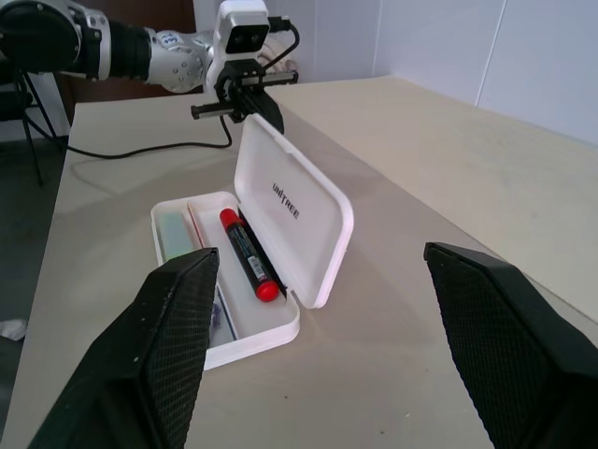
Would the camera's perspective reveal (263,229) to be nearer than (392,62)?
Yes

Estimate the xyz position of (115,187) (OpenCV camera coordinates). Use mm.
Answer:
(-215, -45, 439)

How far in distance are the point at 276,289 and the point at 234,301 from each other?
0.114 ft

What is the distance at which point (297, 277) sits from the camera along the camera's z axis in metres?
0.286

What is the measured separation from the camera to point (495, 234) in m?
0.362

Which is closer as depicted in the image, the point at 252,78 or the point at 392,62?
the point at 252,78

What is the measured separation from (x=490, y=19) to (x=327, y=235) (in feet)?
2.067

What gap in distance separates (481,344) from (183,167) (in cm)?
45.7

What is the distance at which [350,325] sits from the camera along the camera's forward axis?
0.272m

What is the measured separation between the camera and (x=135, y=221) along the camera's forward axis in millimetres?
383

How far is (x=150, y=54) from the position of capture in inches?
15.01

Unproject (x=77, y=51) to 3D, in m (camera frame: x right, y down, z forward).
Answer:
(-0.202, -0.161, 0.337)

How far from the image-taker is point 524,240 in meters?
0.352

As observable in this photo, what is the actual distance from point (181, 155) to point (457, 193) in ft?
1.184

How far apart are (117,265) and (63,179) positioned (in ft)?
0.684

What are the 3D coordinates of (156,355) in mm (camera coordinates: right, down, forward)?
(-23, 22, 61)

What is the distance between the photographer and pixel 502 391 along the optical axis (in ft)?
0.221

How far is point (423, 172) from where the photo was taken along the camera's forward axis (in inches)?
18.81

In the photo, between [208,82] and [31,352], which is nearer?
[31,352]

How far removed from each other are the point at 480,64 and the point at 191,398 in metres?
0.787

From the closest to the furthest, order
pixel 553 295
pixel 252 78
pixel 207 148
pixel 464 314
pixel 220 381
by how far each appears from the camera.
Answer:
pixel 464 314
pixel 220 381
pixel 553 295
pixel 252 78
pixel 207 148

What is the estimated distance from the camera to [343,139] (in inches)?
22.46

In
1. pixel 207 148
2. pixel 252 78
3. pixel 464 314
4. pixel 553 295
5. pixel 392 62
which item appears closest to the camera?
pixel 464 314
